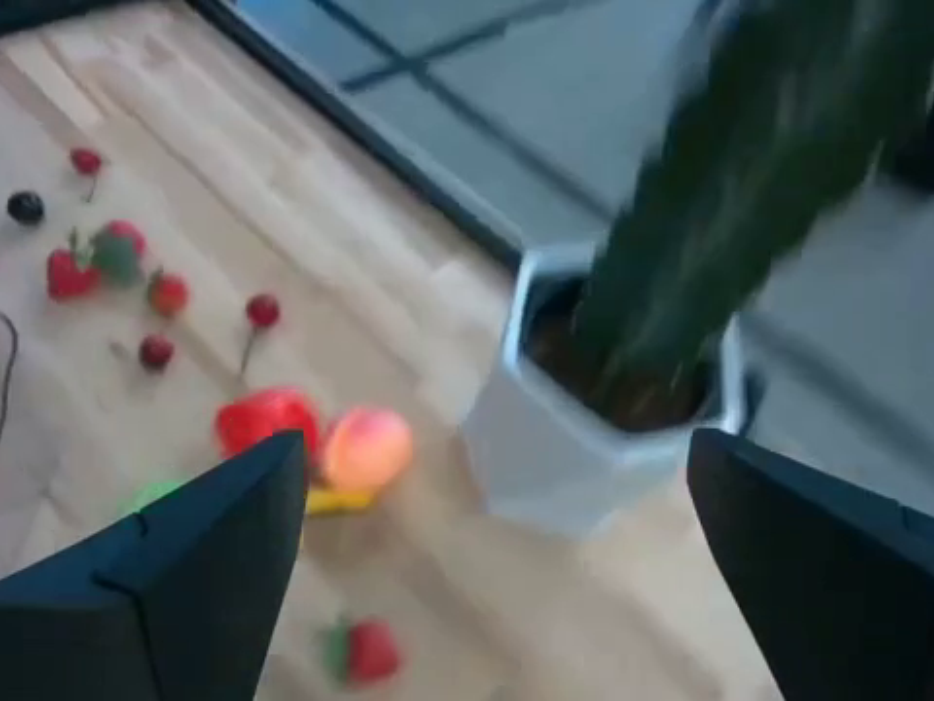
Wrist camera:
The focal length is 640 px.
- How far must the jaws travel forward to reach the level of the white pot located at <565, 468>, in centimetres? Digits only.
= 19.3
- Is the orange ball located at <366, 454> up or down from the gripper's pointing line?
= down
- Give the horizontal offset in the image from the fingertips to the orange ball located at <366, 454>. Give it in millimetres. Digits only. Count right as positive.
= -66
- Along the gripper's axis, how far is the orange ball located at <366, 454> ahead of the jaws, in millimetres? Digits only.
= 245
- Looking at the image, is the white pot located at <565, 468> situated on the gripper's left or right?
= right
